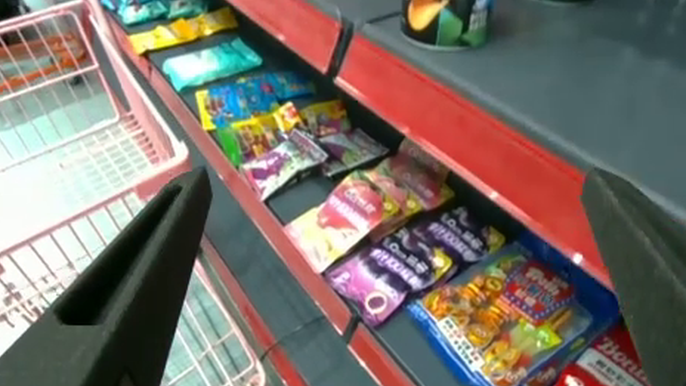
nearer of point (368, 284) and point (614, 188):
Point (614, 188).
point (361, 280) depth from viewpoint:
683 mm.
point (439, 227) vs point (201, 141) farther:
Point (201, 141).
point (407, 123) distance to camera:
326 mm.
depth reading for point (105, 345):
76 mm.
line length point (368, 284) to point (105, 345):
611 mm.
